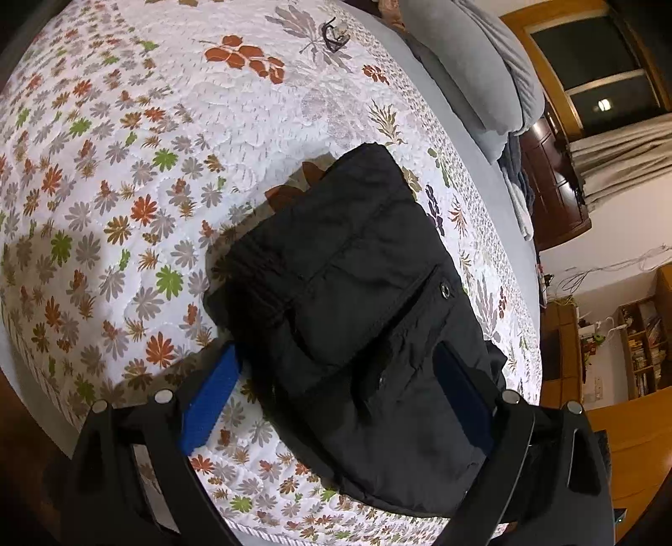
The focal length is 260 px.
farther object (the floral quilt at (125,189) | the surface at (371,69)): The surface at (371,69).
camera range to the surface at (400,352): 13.6 cm.
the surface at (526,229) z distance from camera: 107.4 cm.
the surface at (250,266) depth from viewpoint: 10.4 cm.
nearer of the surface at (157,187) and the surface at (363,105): The surface at (157,187).
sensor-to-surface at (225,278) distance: 12.0 cm.
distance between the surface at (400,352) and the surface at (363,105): 30.8 cm.
